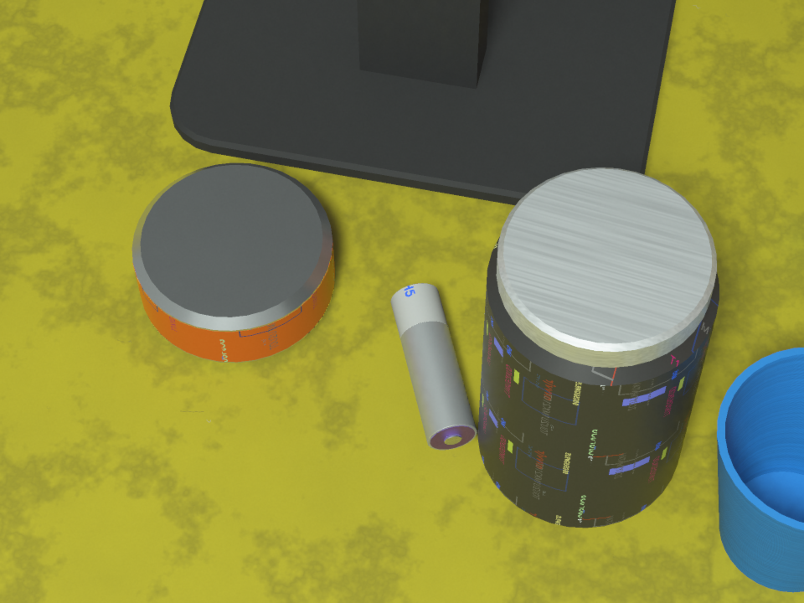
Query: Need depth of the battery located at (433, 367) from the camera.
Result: 30.9 inches
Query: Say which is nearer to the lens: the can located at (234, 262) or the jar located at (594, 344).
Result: the jar
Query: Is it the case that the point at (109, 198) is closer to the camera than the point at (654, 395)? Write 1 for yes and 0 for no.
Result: 0
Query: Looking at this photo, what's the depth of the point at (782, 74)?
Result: 35.0 inches
